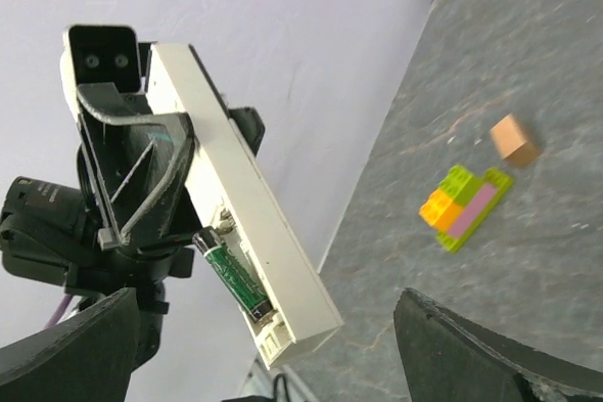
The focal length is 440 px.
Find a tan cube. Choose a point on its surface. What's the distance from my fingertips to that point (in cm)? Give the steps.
Where the fingertips would meet: pixel (267, 296), depth ≈ 15.0 cm
Tan cube: pixel (516, 147), depth ≈ 42.6 cm
Forward = object depth - fingertip depth = 42.6 - 15.0 = 27.6 cm
Right of the fingertips ≈ 23.9 cm
Down from the fingertips ≈ -11.3 cm
Distance = sqrt(forward^2 + right^2 + down^2) = sqrt(27.6^2 + 23.9^2 + (-11.3)^2) = 38.2 cm
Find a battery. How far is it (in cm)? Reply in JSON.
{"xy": [247, 292], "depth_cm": 16.3}
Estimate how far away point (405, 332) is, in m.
0.138
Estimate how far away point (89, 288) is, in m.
0.323
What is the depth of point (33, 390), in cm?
8.2
